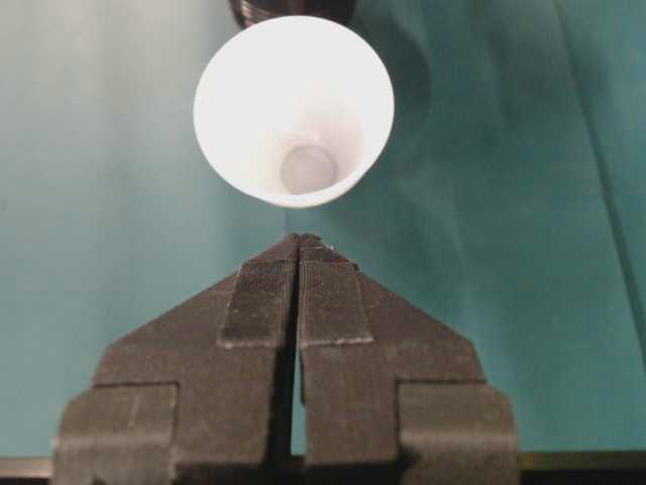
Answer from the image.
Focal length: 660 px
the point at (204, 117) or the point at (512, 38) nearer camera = point at (204, 117)
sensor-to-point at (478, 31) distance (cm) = 34.2
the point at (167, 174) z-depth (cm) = 33.6
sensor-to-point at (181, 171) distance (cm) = 33.6
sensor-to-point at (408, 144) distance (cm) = 33.1
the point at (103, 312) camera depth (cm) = 32.1
